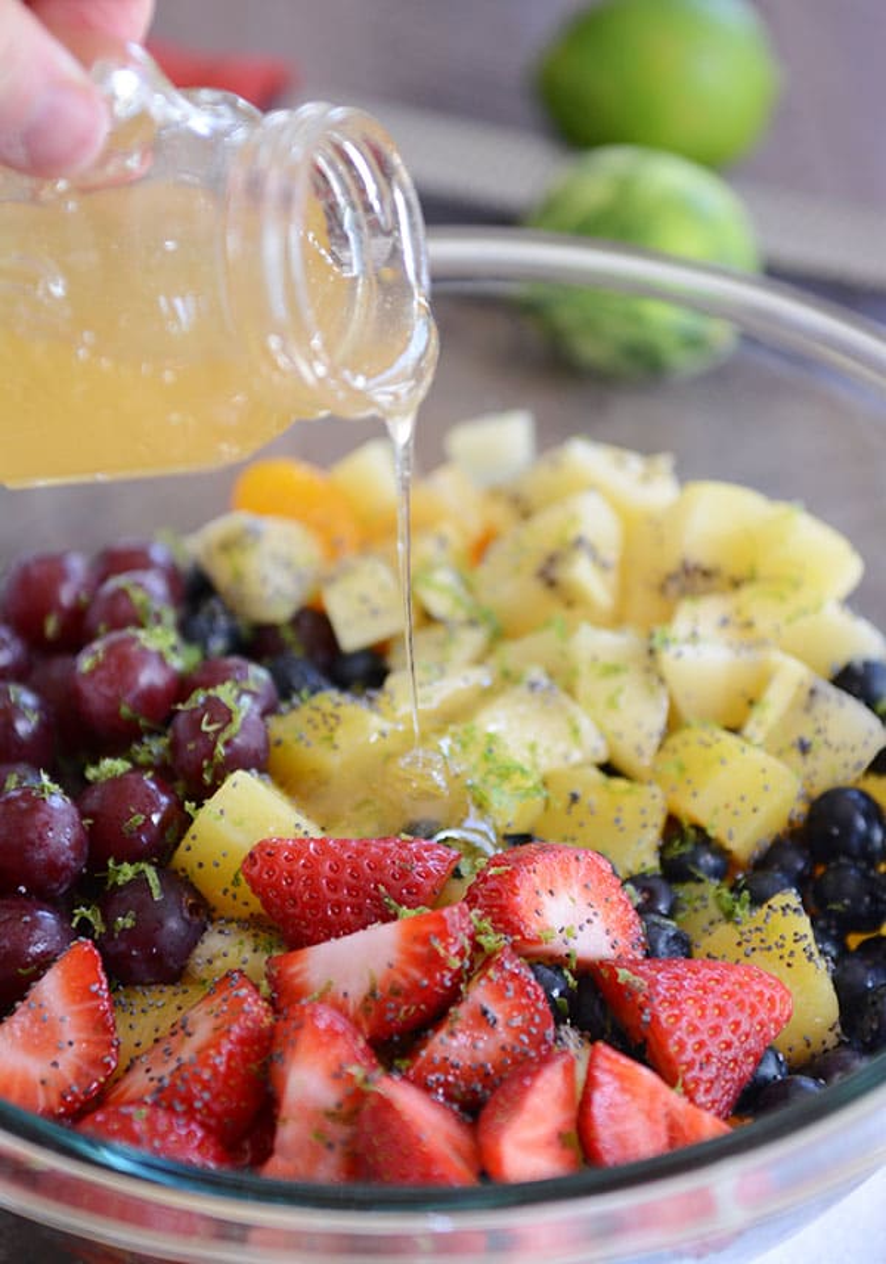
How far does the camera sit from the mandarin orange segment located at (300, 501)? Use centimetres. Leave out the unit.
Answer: 43.8
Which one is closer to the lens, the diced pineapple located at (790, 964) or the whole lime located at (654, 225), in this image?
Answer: diced pineapple
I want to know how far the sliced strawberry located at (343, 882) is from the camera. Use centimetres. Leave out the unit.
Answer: 31.7
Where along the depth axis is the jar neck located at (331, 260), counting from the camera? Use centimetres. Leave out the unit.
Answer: 33.2
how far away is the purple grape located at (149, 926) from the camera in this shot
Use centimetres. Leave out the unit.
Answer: 32.4
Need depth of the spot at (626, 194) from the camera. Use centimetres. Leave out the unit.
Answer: 52.4
